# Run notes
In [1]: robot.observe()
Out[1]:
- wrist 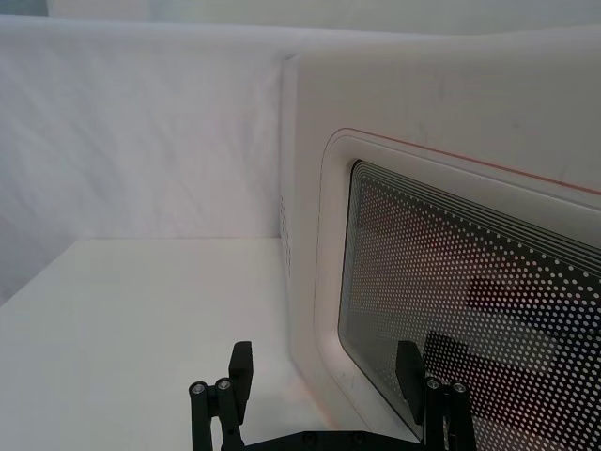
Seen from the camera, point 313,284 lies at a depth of 251 millimetres.
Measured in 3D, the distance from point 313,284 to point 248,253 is 281 millimetres.
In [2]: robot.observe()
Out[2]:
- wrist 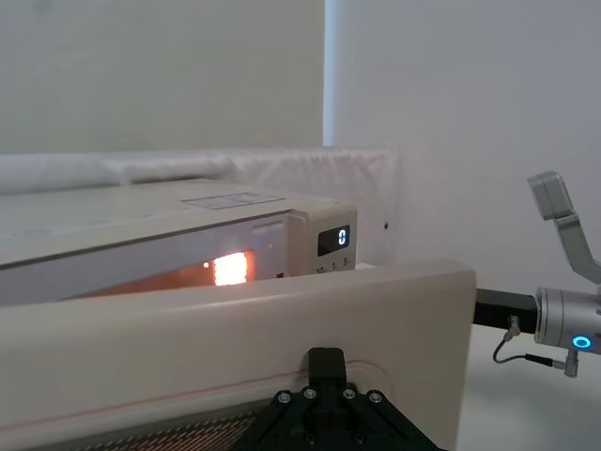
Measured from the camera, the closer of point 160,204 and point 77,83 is point 160,204.
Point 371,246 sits 956 millimetres from the camera.
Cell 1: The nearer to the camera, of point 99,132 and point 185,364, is point 185,364.
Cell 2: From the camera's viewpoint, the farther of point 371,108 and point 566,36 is point 371,108.
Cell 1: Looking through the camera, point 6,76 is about 451 millimetres away.
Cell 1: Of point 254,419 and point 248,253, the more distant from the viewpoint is point 248,253.
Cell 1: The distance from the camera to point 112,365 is 306 millimetres.
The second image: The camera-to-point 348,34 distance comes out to 963 millimetres.
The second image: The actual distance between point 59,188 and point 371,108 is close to 748 millimetres.
